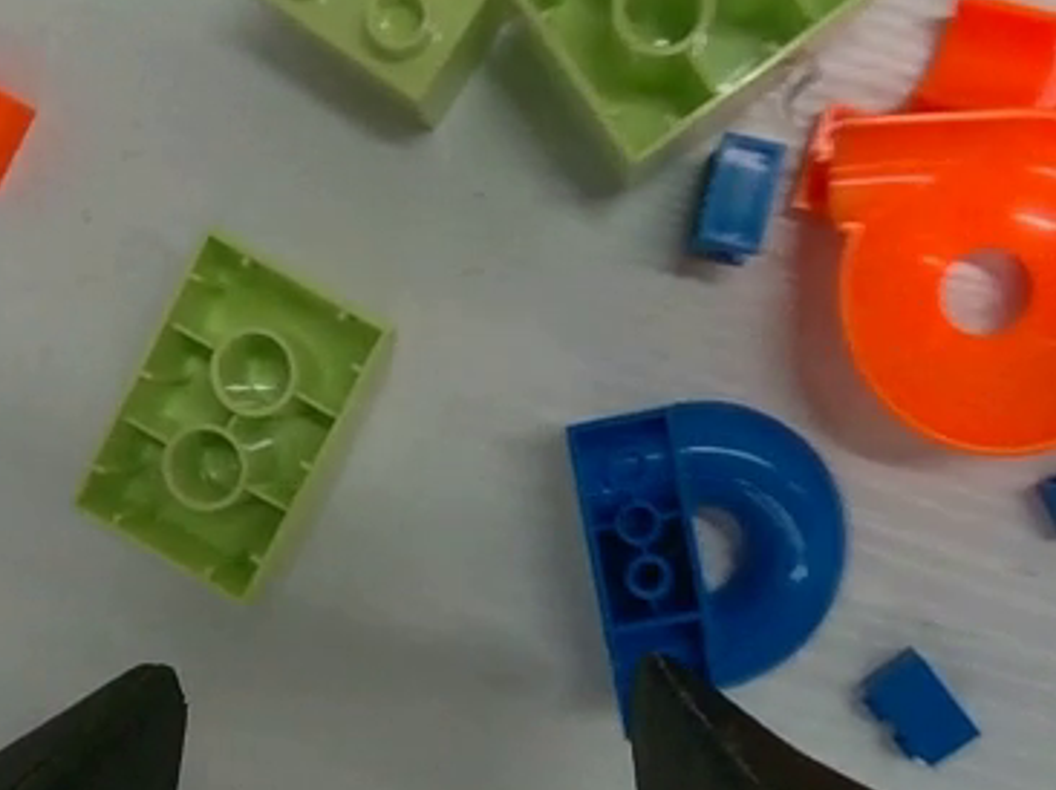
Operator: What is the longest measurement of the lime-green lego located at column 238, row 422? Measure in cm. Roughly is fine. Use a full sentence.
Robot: The true length of the lime-green lego located at column 238, row 422, not its pixel size, is 4 cm.
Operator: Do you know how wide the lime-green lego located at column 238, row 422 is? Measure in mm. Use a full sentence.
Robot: Measured across, the lime-green lego located at column 238, row 422 comes to 32 mm.
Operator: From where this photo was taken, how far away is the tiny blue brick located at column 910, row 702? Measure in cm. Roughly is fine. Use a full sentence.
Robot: From the lens, the tiny blue brick located at column 910, row 702 is about 18 cm away.
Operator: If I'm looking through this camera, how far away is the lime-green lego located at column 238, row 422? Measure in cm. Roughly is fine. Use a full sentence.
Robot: The depth of the lime-green lego located at column 238, row 422 is 17 cm.
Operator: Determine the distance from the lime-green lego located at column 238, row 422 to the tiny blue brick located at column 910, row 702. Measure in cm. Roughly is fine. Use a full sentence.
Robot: The Euclidean distance from the lime-green lego located at column 238, row 422 to the tiny blue brick located at column 910, row 702 measures 11 cm.
